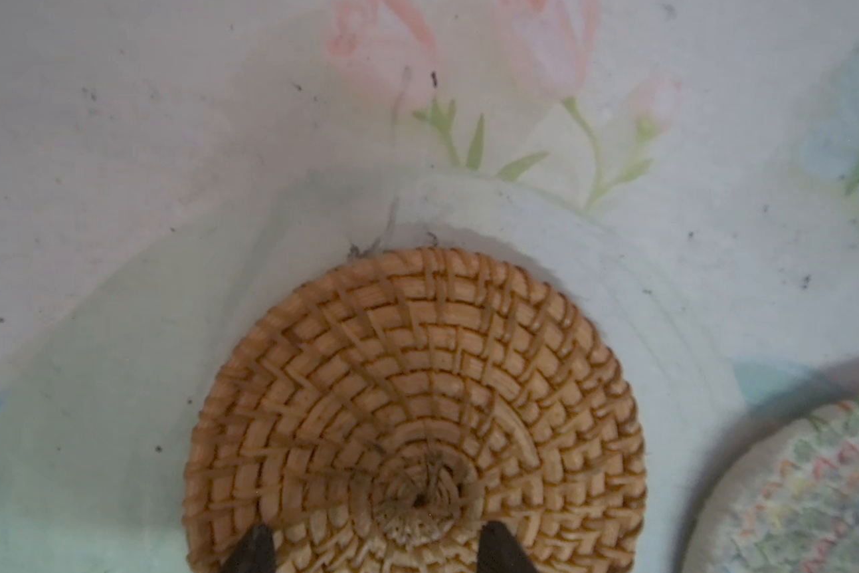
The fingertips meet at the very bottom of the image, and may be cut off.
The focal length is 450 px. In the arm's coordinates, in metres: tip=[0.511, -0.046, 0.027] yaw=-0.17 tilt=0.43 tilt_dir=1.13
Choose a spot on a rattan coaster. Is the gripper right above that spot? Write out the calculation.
Rattan coaster: at (414, 396)
Where the gripper would land: (372, 540)
Offset right in the picture ≈ 0.009 m
Offset up in the picture ≈ 0.030 m
Picture right, in the arm's axes = (cos(yaw), sin(yaw)) = (cos(-0.17), sin(-0.17)) = (0.986, -0.169)
Picture up, in the arm's axes = (-sin(yaw), cos(yaw)) = (0.169, 0.986)
Move = offset right * picture right + offset up * picture up = 0.009 * (0.986, -0.169) + 0.030 * (0.169, 0.986) = (0.014, 0.028) m
Target = tip + move = (0.511, -0.046) + (0.014, 0.028) = (0.525, -0.018) m
Length of the move = sqrt(0.014^2 + 0.028^2) = 0.031 m
Lined up (within 0.02 m)? 0.031 >= 0.02, so no
